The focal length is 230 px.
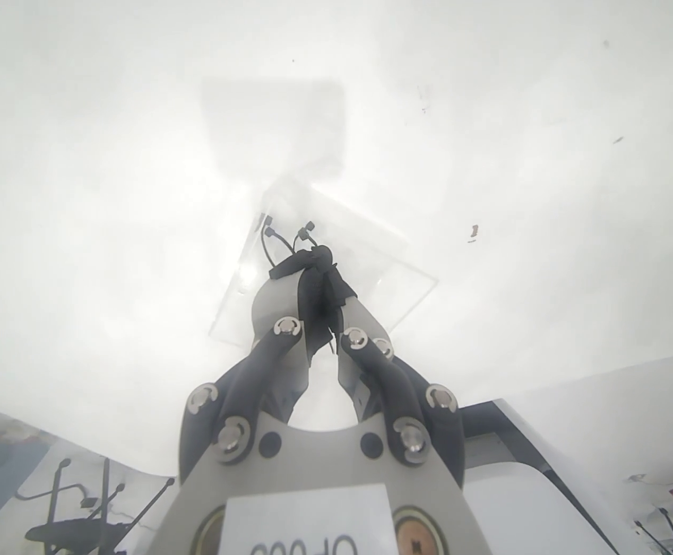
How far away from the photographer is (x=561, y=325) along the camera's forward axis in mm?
206

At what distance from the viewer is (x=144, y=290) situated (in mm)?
163

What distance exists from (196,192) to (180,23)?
70mm

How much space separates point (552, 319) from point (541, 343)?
0.091 feet

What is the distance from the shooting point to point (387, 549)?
0.146ft

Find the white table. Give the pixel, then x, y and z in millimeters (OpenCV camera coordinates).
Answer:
(475, 130), at (70, -75, 125)

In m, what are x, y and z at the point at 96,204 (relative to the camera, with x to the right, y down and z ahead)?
(-0.140, -0.043, 0.130)

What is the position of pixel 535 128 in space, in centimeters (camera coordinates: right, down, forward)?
(10.1, -7.6, 12.6)

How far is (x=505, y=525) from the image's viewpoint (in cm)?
25.1

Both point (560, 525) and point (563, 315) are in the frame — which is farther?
point (560, 525)

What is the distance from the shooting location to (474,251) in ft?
0.53

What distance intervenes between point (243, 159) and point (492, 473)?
0.41 metres

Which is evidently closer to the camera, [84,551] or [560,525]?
[560,525]

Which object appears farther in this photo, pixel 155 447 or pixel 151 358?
pixel 155 447

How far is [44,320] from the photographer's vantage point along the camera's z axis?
0.563ft

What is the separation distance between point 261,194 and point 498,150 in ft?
0.43

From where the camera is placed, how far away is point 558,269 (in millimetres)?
175

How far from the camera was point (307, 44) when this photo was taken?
0.336ft

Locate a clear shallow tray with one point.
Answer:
(391, 263)
